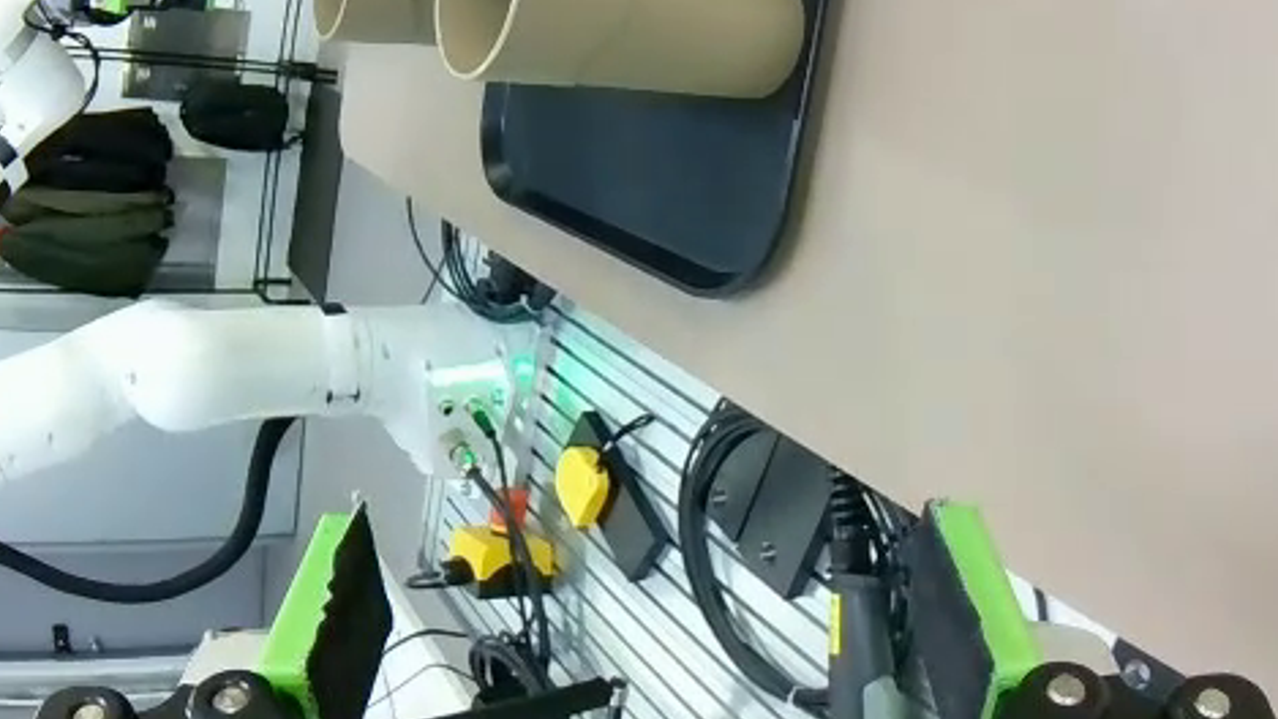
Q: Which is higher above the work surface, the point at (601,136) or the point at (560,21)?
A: point at (560,21)
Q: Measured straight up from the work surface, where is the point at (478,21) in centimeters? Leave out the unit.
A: 14
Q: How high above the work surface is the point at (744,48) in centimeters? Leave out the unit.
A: 4
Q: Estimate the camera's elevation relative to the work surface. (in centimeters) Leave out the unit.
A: 33
